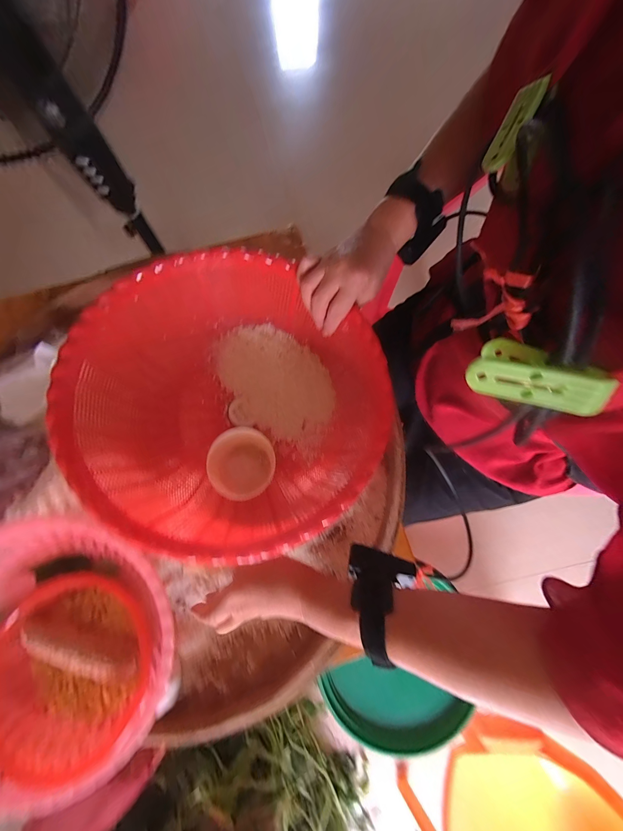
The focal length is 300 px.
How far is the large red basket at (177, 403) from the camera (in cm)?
37.7
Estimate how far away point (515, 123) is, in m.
0.190
